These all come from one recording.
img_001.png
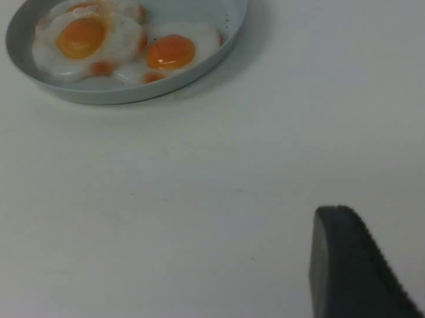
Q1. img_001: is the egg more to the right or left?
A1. Left.

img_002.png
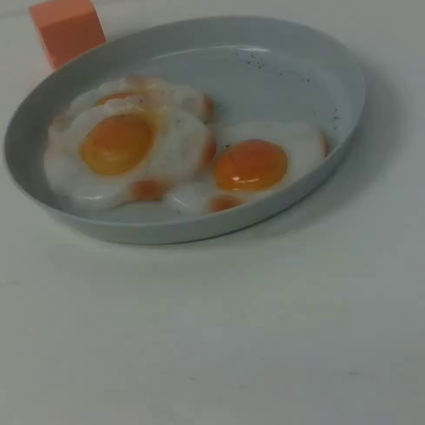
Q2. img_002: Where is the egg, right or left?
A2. Left.

